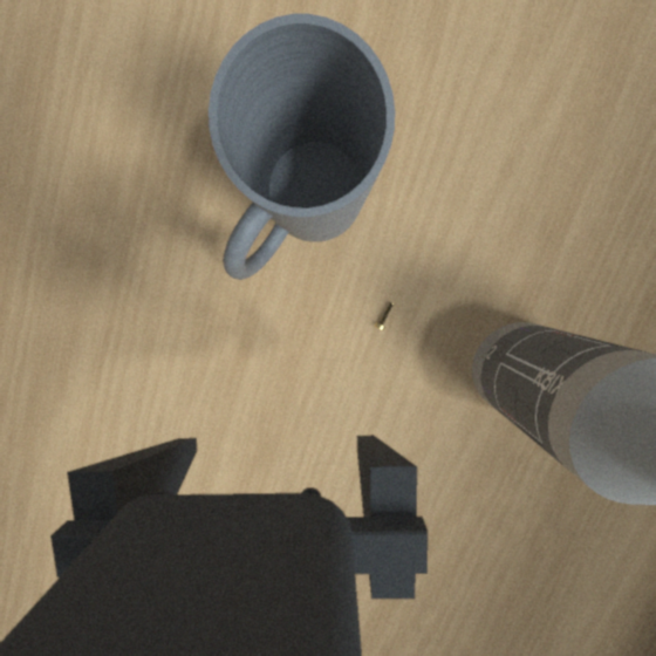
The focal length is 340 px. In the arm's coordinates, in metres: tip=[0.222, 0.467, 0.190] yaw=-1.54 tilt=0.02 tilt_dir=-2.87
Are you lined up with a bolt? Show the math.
Bolt: pixel (384, 318)
Where the gripper would land: (301, 361)
Error right in the picture ~ 0.060 m
Error up in the picture ~ 0.032 m
Picture right, in the arm's axes = (cos(yaw), sin(yaw)) = (cos(-1.54), sin(-1.54)) = (0.031, -1.000)
Picture up, in the arm's axes = (-sin(yaw), cos(yaw)) = (1.000, 0.031)
Move = error right * picture right + error up * picture up = 0.060 * (0.031, -1.000) + 0.032 * (1.000, 0.031) = (0.034, -0.059) m
Goal = tip + move = (0.222, 0.467) + (0.034, -0.059) = (0.256, 0.408) m
Length of the move = sqrt(0.034**2 + (-0.059)**2) = 0.068 m
Lined up (within 0.02 m)? 0.068 >= 0.02, so no
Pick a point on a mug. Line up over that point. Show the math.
Mug: pixel (299, 131)
Where the gripper would land: (301, 361)
Error right in the picture ~ 0.006 m
Error up in the picture ~ 0.149 m
Picture right, in the arm's axes = (cos(yaw), sin(yaw)) = (cos(-1.54), sin(-1.54)) = (0.031, -1.000)
Picture up, in the arm's axes = (-sin(yaw), cos(yaw)) = (1.000, 0.031)
Move = error right * picture right + error up * picture up = 0.006 * (0.031, -1.000) + 0.149 * (1.000, 0.031) = (0.149, -0.001) m
Goal = tip + move = (0.222, 0.467) + (0.149, -0.001) = (0.371, 0.466) m
Length of the move = sqrt(0.149**2 + (-0.001)**2) = 0.149 m
Lined up before moving (within 0.02 m)? 0.149 >= 0.02, so no
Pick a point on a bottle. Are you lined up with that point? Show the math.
Bottle: pixel (576, 403)
Where the gripper would land: (301, 361)
Error right in the picture ~ 0.129 m
Error up in the picture ~ 0.006 m, ignoring height (the point only appears below the landing spot because of the viewpoint)
Picture right, in the arm's axes = (cos(yaw), sin(yaw)) = (cos(-1.54), sin(-1.54)) = (0.031, -1.000)
Picture up, in the arm's axes = (-sin(yaw), cos(yaw)) = (1.000, 0.031)
Move = error right * picture right + error up * picture up = 0.129 * (0.031, -1.000) + 0.006 * (1.000, 0.031) = (0.010, -0.129) m
Goal = tip + move = (0.222, 0.467) + (0.010, -0.129) = (0.232, 0.338) m
Length of the move = sqrt(0.010**2 + (-0.129)**2) = 0.129 m
Lined up (within 0.02 m)? 0.129 >= 0.02, so no
